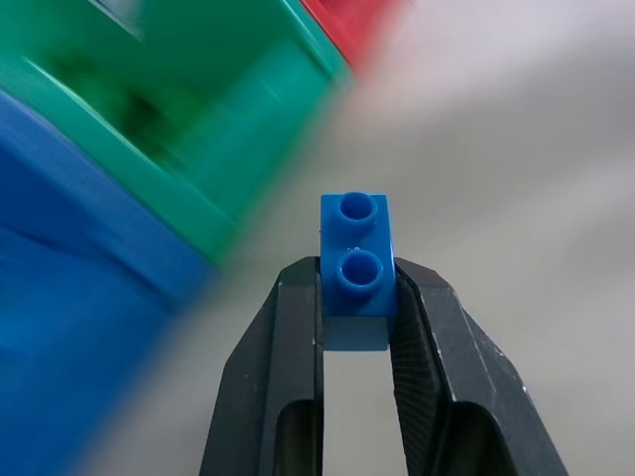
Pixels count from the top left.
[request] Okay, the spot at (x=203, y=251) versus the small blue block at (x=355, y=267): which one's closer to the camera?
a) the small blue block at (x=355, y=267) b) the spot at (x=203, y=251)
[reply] a
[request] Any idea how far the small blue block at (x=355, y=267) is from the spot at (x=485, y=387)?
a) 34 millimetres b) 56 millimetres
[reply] a
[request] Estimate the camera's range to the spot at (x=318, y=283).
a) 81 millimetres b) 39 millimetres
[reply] a
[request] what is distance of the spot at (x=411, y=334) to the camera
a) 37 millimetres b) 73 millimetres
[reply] b
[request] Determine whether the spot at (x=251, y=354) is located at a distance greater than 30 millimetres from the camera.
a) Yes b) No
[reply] a
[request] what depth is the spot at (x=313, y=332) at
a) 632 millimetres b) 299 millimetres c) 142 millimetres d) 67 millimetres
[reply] d
